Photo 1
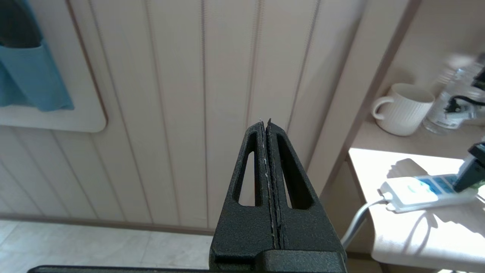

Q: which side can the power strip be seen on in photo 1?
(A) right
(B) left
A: (A) right
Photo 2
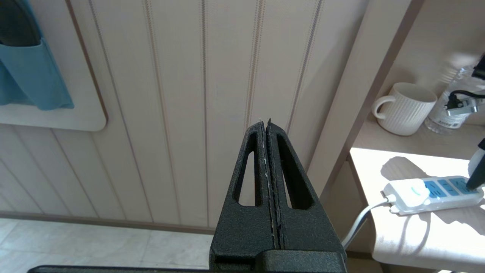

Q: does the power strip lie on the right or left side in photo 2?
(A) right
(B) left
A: (A) right
